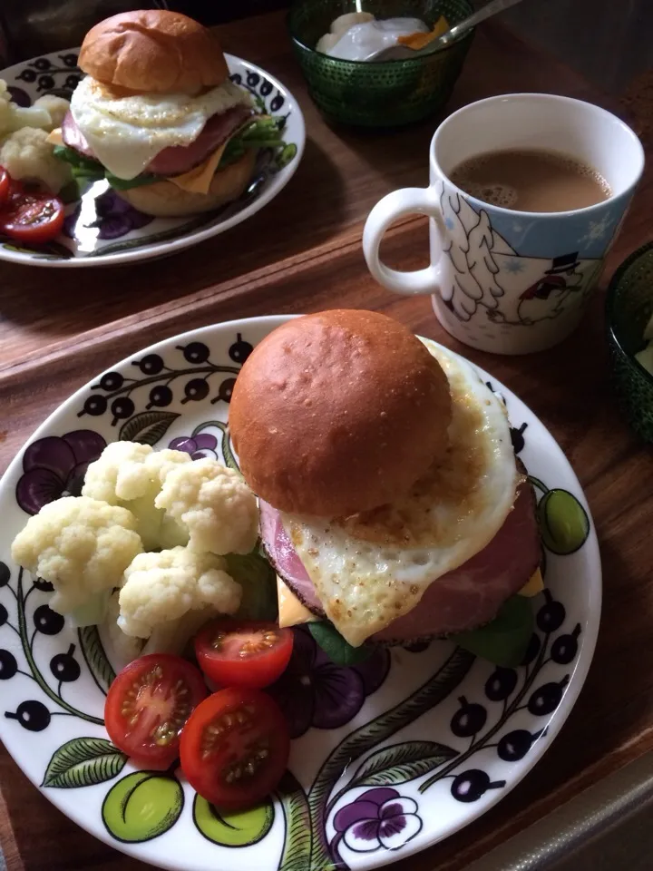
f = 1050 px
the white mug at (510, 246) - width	81 mm
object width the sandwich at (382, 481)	94 mm
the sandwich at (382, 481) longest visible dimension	134 mm
